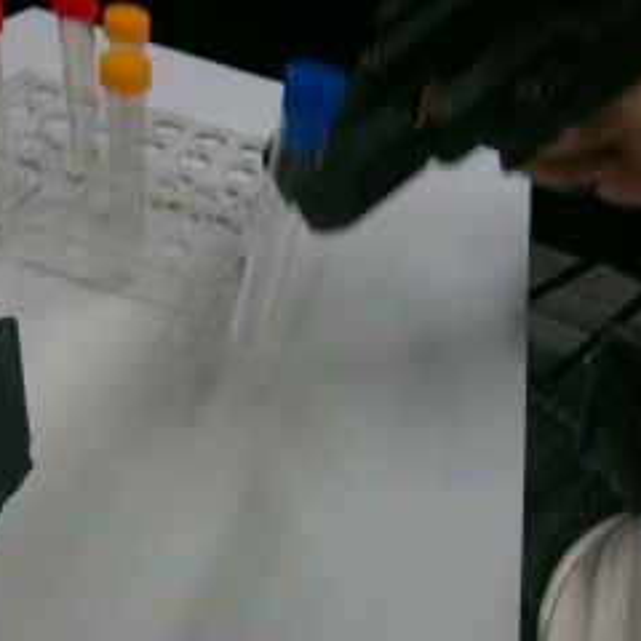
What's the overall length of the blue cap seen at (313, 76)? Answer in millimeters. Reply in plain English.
Taking its longest dimension, the blue cap seen at (313, 76) measures about 23mm.
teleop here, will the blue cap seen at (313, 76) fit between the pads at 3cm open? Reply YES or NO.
YES
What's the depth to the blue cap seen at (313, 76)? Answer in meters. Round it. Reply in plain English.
Measured from the camera, the blue cap seen at (313, 76) is 0.15m away.
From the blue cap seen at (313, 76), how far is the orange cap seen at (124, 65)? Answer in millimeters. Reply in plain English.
The direct distance between the blue cap seen at (313, 76) and the orange cap seen at (124, 65) works out to 107mm.
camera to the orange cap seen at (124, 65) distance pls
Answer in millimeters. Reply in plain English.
The range from the camera to the orange cap seen at (124, 65) is 228mm.
